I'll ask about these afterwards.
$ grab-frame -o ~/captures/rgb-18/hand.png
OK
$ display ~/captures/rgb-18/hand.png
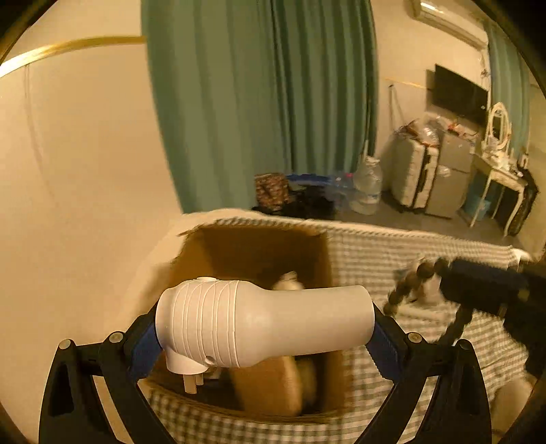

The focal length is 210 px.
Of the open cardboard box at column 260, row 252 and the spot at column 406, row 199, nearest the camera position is the open cardboard box at column 260, row 252.
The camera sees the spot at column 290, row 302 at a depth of 9 cm.
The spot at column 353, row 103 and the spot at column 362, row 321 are 194 cm apart.
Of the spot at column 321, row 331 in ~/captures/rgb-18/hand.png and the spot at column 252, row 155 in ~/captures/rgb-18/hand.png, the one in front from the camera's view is the spot at column 321, row 331 in ~/captures/rgb-18/hand.png.
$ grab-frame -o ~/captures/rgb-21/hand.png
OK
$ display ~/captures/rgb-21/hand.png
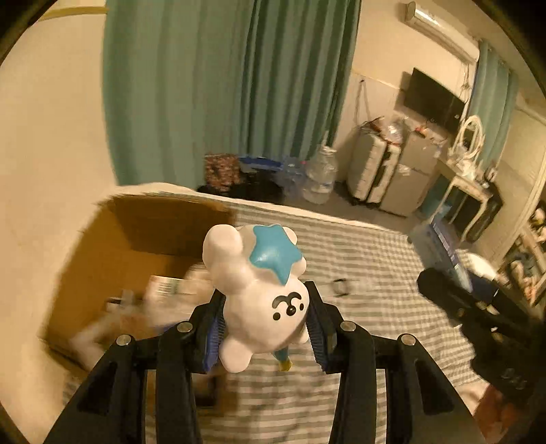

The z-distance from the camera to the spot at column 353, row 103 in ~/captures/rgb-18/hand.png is 145 cm.
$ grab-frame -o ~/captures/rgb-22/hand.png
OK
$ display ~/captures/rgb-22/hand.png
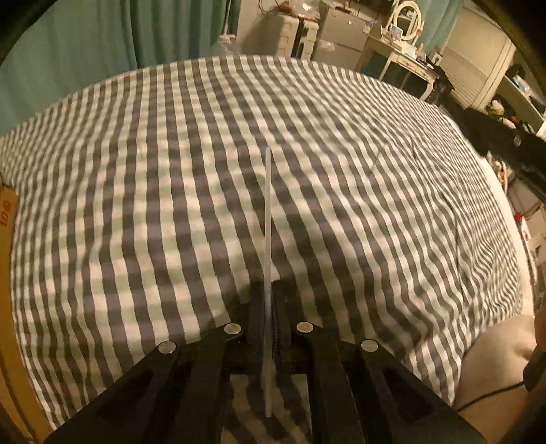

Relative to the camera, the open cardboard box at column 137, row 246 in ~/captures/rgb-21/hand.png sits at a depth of 32 cm.
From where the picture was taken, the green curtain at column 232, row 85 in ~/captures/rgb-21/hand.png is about 132 cm away.
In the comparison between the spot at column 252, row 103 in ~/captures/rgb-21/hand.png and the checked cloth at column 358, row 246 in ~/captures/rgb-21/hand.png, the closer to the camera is the checked cloth at column 358, row 246 in ~/captures/rgb-21/hand.png.
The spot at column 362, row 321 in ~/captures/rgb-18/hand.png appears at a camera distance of 8 cm.
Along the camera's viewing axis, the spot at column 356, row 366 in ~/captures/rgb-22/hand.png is 6 cm out.
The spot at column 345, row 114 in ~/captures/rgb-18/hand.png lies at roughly 152 cm from the camera.
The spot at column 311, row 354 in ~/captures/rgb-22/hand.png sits 6 cm from the camera.
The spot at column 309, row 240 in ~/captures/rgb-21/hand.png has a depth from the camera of 44 cm.
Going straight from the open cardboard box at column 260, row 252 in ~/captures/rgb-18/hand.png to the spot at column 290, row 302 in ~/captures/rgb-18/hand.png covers 26 cm.
